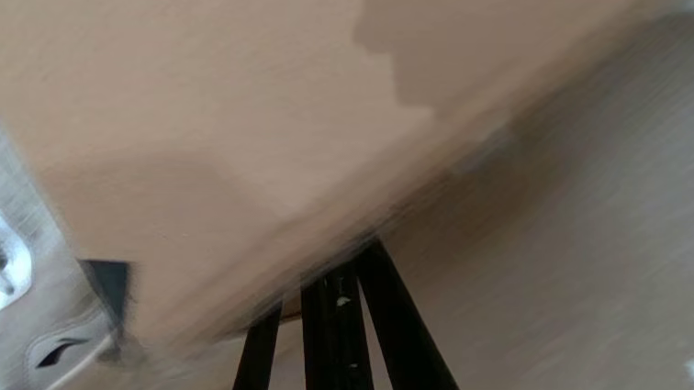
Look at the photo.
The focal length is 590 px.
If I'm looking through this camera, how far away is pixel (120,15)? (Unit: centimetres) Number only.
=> 11.3
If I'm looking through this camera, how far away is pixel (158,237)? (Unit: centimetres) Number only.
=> 9.7
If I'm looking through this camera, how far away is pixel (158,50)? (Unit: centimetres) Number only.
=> 11.0
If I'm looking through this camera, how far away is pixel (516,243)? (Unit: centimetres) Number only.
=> 19.4
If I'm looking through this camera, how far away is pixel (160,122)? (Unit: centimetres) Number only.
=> 10.5
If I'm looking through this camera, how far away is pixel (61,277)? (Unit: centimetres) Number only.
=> 18.5
